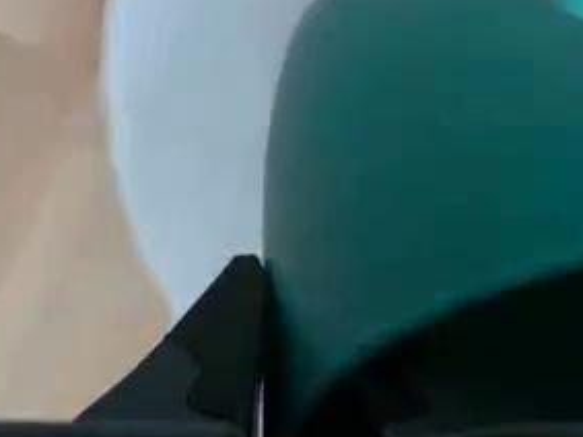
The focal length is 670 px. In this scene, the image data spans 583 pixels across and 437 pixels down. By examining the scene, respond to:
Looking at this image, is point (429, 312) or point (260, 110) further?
point (260, 110)

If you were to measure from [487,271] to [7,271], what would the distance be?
222mm

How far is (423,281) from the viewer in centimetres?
7.2

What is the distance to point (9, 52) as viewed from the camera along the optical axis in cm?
22.3

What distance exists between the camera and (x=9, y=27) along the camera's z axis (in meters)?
0.220

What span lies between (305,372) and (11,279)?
20.7 centimetres

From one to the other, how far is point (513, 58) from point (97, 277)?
0.662 ft

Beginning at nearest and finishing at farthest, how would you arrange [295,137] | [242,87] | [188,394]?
[188,394] < [295,137] < [242,87]

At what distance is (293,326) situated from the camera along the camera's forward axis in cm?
8.4

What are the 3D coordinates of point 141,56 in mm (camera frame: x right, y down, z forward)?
(-55, -58, 233)

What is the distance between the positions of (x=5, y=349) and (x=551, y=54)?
0.236 m

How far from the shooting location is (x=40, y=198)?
0.244 metres

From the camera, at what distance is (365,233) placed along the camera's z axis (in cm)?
8.2

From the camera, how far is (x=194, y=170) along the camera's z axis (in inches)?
9.93

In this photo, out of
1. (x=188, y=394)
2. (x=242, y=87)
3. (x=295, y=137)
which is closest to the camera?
(x=188, y=394)

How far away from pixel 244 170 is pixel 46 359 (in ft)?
0.368

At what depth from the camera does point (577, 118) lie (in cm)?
8.3

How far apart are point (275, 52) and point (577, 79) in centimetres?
16.5

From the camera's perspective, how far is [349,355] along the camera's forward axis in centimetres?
7.2

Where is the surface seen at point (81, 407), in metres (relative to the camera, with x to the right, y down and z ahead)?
(-0.089, 0.079, 0.278)

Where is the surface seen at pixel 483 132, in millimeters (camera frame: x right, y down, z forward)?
(23, -11, 84)
